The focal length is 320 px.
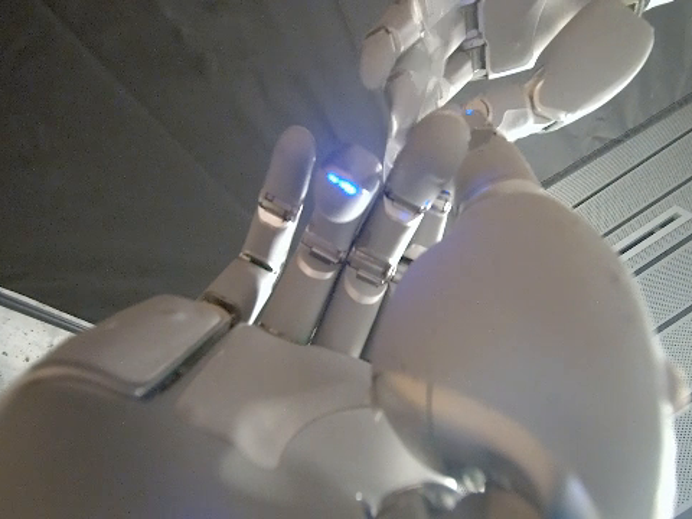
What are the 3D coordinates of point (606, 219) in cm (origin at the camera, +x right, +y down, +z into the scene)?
(124.1, -17.3, 147.0)

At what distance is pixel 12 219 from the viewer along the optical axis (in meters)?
0.490

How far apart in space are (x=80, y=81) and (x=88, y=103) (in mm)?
23

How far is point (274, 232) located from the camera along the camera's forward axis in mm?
123

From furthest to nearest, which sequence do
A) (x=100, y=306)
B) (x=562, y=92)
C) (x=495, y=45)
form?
(x=100, y=306)
(x=495, y=45)
(x=562, y=92)

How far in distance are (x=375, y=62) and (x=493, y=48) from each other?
0.296ft

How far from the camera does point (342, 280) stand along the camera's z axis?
0.113m

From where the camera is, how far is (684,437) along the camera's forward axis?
0.955m

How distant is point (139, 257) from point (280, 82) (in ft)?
1.229

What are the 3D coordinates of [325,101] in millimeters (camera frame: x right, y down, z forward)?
(-31, -227, 512)

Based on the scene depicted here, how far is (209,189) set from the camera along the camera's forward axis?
0.545m

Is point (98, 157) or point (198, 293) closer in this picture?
point (98, 157)

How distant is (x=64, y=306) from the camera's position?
0.606 metres

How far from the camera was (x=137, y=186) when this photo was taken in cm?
51.0

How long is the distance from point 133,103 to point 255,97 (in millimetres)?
155

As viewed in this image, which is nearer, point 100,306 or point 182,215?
point 182,215

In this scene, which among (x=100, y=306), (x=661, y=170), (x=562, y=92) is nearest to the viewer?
(x=562, y=92)

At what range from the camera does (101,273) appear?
58.8 cm

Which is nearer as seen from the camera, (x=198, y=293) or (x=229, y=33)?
(x=229, y=33)

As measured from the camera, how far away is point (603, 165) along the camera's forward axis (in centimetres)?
163.9

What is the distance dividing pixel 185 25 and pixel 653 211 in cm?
189.5

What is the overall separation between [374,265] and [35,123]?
53.0 cm

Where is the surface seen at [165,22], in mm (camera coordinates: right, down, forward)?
(-213, -259, 400)
